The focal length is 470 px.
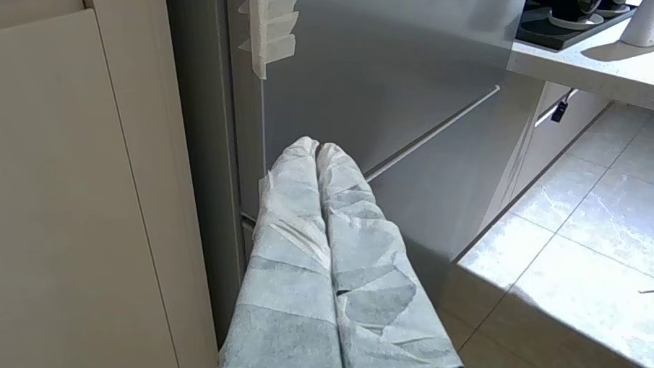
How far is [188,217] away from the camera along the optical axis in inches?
24.34

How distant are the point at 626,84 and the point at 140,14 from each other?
29.88 inches

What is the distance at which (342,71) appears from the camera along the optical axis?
1.821ft

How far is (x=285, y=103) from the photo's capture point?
1.742 feet

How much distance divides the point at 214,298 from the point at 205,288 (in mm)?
53

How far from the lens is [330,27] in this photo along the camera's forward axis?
51.1cm

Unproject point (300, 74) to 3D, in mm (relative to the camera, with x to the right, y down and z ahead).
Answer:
(-31, -121, 523)

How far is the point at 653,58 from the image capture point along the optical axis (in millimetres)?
848

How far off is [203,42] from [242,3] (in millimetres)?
62

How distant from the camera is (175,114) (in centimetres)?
51.7

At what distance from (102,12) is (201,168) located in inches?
8.93

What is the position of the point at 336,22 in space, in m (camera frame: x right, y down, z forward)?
(0.009, -0.175, 0.512)

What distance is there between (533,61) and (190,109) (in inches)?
25.67

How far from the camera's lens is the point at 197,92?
528 mm

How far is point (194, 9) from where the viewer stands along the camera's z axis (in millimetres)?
464

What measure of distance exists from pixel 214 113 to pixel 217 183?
10.1 centimetres

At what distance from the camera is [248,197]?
1.951 ft

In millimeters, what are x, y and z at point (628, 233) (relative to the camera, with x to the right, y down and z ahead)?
(986, 163, 1657)
